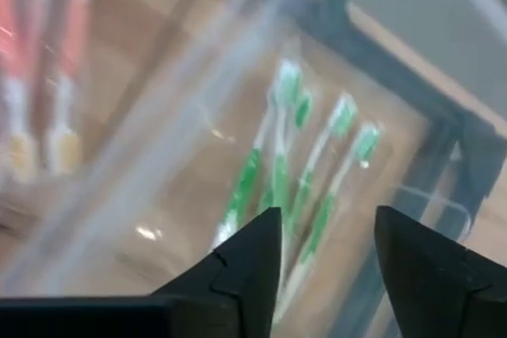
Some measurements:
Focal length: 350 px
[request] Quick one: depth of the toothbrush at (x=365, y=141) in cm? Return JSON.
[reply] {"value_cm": 30.1}
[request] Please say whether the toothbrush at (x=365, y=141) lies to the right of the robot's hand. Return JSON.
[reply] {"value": true}
